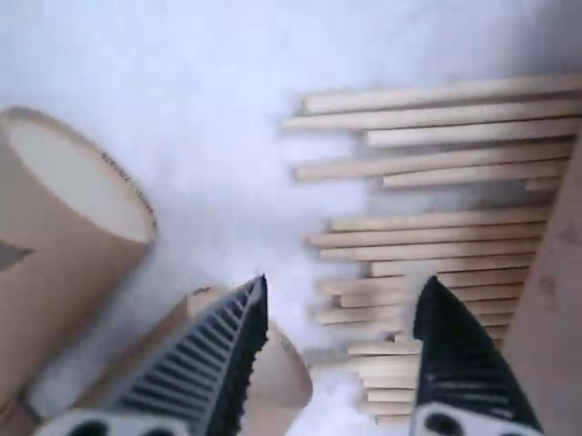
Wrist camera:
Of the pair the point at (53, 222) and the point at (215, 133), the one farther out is the point at (215, 133).
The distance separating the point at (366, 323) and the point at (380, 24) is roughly 109 mm.
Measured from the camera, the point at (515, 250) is 152 mm away.
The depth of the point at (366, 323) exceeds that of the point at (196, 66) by 25 mm.
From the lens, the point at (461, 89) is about 138 mm away.
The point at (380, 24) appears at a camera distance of 133 mm.
